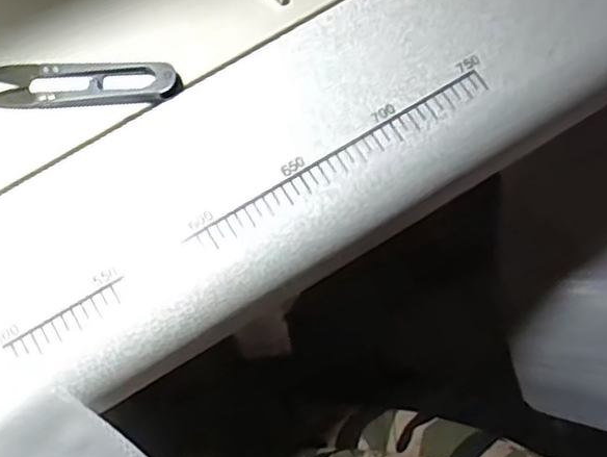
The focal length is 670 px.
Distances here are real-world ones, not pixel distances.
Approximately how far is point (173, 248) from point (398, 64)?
0.141m

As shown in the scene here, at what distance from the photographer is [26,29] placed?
0.344 meters

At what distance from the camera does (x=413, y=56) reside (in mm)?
338

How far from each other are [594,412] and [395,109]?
0.352 metres

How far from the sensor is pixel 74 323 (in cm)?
29.6

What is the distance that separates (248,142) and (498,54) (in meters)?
0.129

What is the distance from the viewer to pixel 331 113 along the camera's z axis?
1.078ft

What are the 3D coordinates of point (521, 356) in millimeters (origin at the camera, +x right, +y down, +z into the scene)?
(183, 109, 571)

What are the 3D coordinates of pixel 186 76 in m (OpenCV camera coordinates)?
(-0.058, -0.074, 0.333)

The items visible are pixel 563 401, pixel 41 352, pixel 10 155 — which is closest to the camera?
pixel 41 352

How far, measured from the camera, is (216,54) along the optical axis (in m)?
0.337

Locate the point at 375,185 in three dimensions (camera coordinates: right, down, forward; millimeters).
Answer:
(33, -20, 321)

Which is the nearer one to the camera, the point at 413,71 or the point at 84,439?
the point at 84,439

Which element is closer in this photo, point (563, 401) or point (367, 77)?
point (367, 77)

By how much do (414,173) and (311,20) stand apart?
0.092 meters

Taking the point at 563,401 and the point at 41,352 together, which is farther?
the point at 563,401

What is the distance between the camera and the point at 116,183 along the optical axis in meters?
0.318

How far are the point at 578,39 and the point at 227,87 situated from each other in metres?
0.172

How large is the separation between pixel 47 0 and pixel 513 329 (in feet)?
1.410

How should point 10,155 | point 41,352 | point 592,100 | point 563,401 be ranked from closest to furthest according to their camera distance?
point 41,352 → point 10,155 → point 592,100 → point 563,401

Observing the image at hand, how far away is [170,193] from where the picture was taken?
1.040 ft

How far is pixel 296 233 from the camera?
0.314 m

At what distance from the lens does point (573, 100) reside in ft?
1.143
